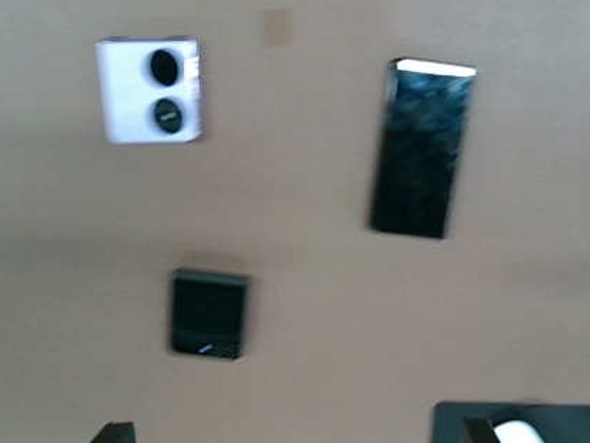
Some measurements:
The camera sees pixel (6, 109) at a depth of 0.495 metres.
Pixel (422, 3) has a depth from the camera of 0.458 metres.
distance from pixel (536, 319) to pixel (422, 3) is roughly 0.319 metres
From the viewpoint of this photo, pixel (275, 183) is 0.504 metres away.
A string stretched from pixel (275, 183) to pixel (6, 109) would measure 0.242 metres.
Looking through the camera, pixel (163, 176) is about 0.506 metres away.
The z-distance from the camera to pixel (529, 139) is 0.483 metres.
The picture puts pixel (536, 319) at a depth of 0.527 metres.
